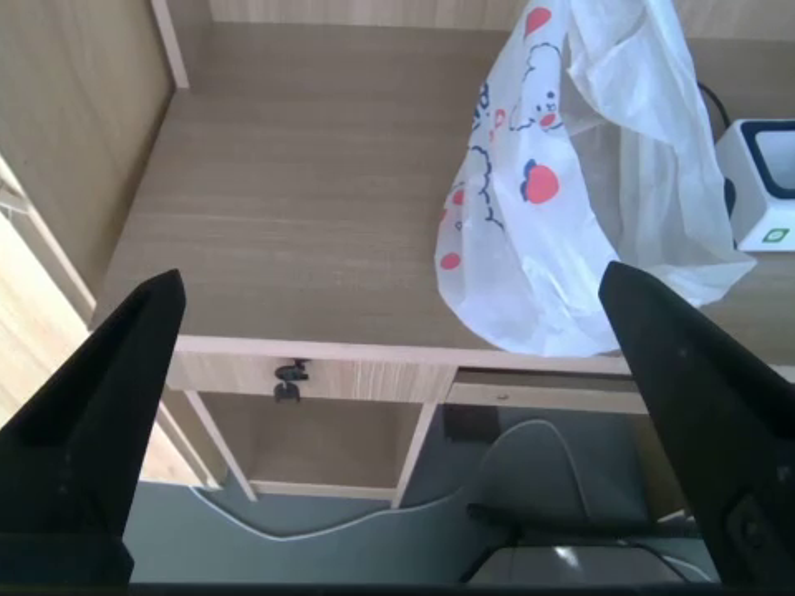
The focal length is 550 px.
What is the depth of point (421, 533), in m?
1.054
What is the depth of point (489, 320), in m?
0.421
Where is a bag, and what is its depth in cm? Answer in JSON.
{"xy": [595, 126], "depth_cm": 56.2}
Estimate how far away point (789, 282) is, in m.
0.498
